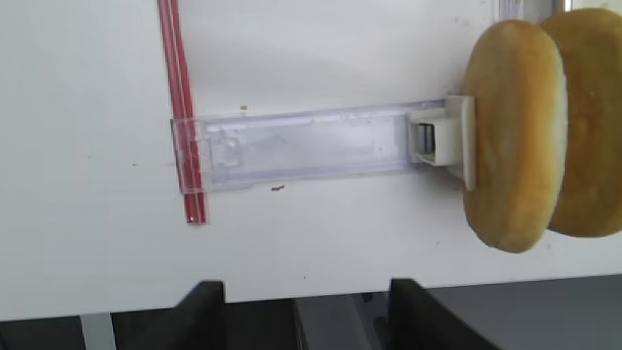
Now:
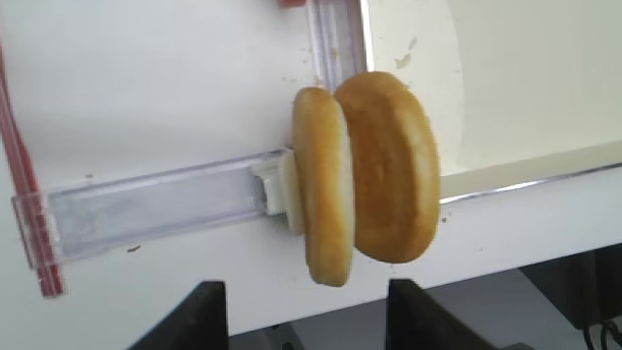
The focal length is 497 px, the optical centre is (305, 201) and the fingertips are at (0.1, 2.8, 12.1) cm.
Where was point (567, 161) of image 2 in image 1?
out of view
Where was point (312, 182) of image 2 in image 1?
[510, 127]
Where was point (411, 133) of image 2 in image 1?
out of view
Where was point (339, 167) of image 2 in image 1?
[554, 109]
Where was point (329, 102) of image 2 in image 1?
[542, 35]
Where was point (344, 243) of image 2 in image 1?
[548, 199]
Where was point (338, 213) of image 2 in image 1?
[548, 162]
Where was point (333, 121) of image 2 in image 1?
[549, 55]
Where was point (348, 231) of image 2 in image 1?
[555, 185]
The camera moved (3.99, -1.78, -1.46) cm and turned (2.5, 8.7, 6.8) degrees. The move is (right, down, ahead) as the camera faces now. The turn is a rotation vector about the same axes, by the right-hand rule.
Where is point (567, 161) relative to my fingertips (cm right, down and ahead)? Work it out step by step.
Same point in image 1: out of view, so can't triangulate
Depth ≈ 31.1 cm
Right of the camera ≈ 16.2 cm
Down from the camera ≈ -2.5 cm
Offset = (right, down, depth) - fingertips = (16.2, -2.5, 31.1) - (0.1, 2.8, 12.1) = (16.1, -5.3, 19.0) cm
Between the fingers? no
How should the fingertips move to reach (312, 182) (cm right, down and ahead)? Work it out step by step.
Same point in image 1: (510, 127)
Lens distortion: small
Corrected for the turn = (510, 127) rotated by (-2.5, -8.7, -6.8) degrees = (417, 134)
Disparity in x = 417 - 312 = 105 px
Pixels from centre = 417 - 305 = 112 px
Depth = (focal length * move right - pixels from centre * move ahead) / disparity = (497 * 3.99 - 112 * (-1.46)) / 105 = (1983.03 - (-163.52)) / 105 = 2146.55 / 105 = 20.4 cm
Right of the camera = (x - centre x) * depth / focal length = (312 - 305) * 20.4 / 497 = 0.3 cm
Down from the camera = (y - centre y) * depth / focal length = (182 - 201) * 20.4 / 497 = -0.8 cm
Offset = (right, down, depth) - fingertips = (0.3, -0.8, 20.4) - (0.1, 2.8, 12.1) = (0.2, -3.6, 8.3) cm
Between the fingers? no
